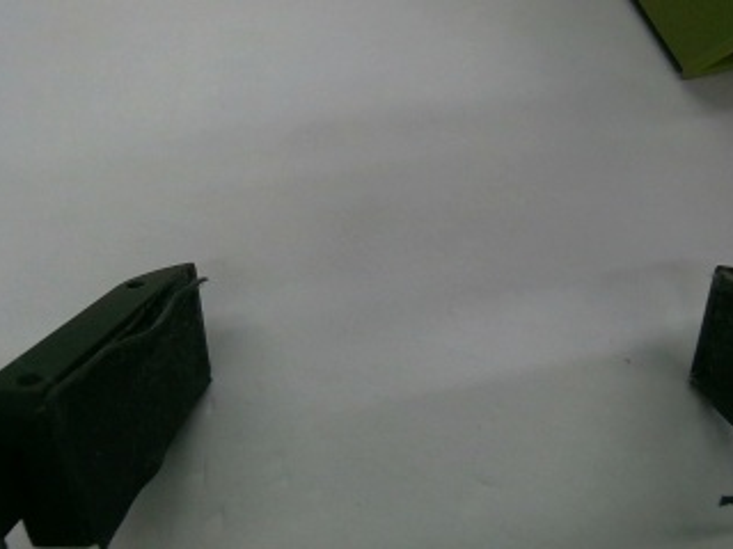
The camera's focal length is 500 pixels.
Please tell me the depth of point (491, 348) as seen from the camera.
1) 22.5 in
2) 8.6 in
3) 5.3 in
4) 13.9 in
3) 5.3 in

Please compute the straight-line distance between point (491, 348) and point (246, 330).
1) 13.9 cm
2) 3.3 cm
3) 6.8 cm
3) 6.8 cm

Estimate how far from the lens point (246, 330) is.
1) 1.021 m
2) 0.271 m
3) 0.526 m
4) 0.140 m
4) 0.140 m

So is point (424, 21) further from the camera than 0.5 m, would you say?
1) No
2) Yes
1) No

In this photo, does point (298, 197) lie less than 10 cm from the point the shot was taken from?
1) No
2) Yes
1) No

